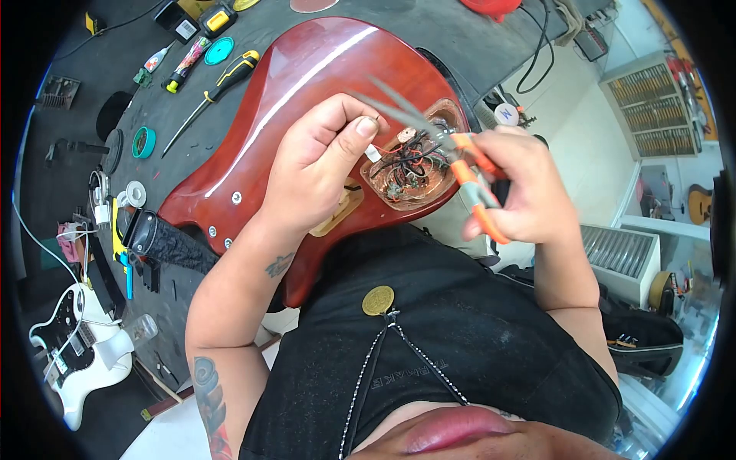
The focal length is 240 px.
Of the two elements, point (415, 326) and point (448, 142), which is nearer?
point (448, 142)

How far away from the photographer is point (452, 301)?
0.782 ft

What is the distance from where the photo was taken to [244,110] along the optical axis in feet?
0.80

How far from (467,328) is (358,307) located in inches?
5.52

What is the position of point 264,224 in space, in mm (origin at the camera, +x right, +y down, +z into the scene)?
(-95, -4, 192)

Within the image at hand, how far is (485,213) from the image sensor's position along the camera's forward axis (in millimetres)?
176

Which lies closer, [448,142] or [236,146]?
[448,142]

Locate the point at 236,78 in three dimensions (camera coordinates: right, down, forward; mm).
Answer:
(-215, -237, 270)

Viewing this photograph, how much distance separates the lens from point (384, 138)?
0.823 ft

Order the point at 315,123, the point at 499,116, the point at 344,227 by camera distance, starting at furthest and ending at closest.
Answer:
the point at 499,116, the point at 344,227, the point at 315,123

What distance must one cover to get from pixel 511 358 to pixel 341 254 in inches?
11.46

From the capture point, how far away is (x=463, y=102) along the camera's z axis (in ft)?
0.91

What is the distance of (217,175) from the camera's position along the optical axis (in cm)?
25.6

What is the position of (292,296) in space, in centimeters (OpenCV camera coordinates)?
(-10.5, 8.9, 29.0)

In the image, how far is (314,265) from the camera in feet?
0.92

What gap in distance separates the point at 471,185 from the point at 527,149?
0.226 ft

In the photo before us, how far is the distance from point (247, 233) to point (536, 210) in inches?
10.58

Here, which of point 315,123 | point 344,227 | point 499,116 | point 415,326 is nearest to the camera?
point 315,123

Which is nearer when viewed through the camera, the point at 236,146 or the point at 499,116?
the point at 236,146

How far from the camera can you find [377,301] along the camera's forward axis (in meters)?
0.28

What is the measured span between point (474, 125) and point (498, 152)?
14.2 cm

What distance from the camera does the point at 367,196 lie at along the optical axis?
26.3 cm

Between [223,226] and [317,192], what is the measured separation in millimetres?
185
